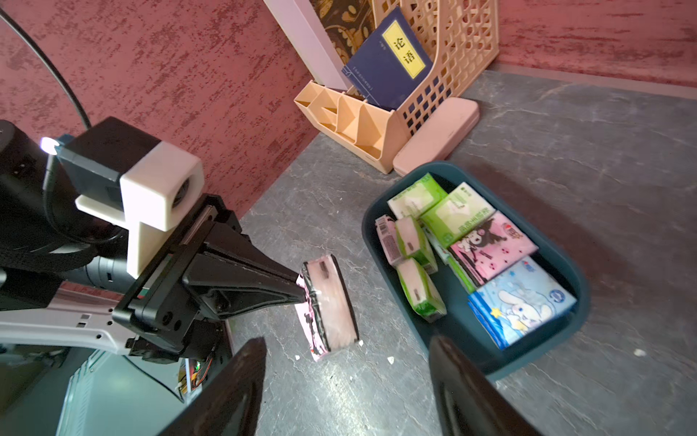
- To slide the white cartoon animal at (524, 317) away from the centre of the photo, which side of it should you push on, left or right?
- Left.
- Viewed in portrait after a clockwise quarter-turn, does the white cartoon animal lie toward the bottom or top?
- Bottom.
